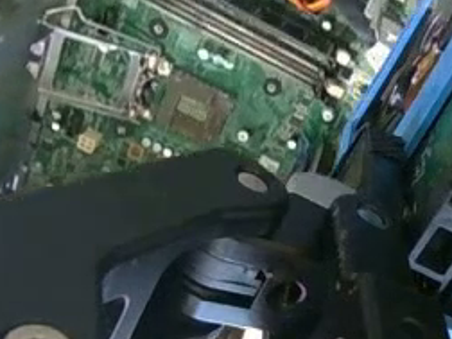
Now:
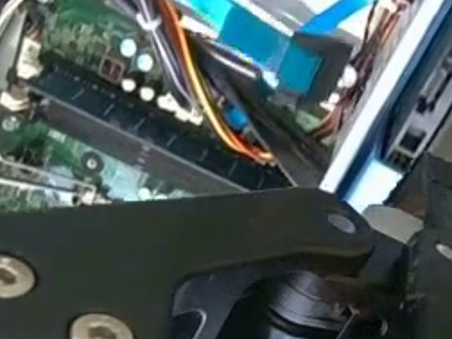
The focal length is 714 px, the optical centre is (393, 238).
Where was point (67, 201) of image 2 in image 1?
[136, 62]
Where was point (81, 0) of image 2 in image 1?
out of view
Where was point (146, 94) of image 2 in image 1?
out of view
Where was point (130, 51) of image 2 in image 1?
out of view
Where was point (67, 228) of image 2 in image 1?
on the gripper
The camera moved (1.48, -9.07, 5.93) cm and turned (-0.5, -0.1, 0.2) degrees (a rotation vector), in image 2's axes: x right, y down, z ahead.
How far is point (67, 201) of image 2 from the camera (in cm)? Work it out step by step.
In image 1: (136, 62)
Lens distortion: small
With the camera's turn undone = (136, 62) rotated by (0.5, 0.1, -0.2) degrees = (136, 56)
Shift in y = 56 - 201 = -145 px
Pixels from centre = 56 - 238 = -182 px
Depth = (focal length · move down - pixels from centre · move ahead) / shift = (714 · (-9.07) - (-182) · 5.93) / (-145) = (-6475.98 - (-1079.26)) / (-145) = -5396.72 / (-145) = 37.2 cm
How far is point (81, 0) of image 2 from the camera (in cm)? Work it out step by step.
In image 1: out of view, so can't triangulate
Depth ≈ 32.6 cm
